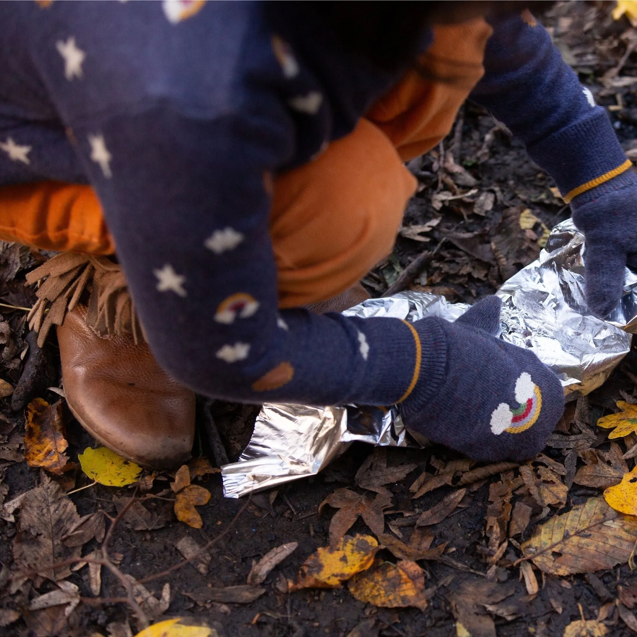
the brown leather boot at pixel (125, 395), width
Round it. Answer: ~8 cm
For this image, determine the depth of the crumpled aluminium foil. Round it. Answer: ~78 cm
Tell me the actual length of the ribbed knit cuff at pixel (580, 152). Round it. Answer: ~7 cm
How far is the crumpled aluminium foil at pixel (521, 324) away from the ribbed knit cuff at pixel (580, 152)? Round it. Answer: ~15 cm
